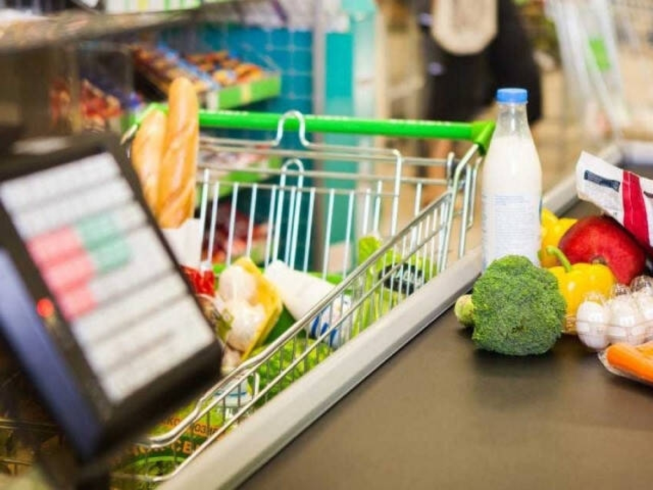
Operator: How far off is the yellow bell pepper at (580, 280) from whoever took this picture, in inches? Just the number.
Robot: 91.1
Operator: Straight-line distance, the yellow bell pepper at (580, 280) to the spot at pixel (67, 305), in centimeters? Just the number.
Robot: 102.3
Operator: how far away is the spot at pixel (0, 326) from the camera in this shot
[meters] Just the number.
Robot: 1.401
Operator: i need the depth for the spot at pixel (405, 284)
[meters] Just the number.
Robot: 2.574
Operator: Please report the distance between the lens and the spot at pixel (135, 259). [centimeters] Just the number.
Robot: 148.0
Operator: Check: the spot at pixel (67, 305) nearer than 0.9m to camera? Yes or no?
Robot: no
